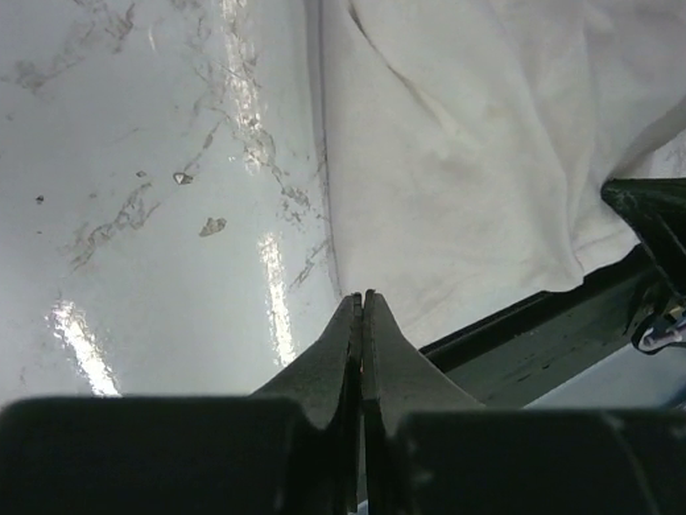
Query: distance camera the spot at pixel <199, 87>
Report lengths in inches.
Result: I'd say 7 inches.
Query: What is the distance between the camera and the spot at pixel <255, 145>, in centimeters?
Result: Its depth is about 19 centimeters.
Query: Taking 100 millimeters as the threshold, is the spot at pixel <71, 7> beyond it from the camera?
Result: Yep
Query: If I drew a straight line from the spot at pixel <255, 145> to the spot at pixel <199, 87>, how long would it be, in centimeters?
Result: Around 3 centimeters.
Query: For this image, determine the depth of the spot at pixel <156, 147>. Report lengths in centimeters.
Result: It's about 17 centimeters away.
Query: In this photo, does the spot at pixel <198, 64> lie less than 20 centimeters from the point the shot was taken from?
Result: Yep
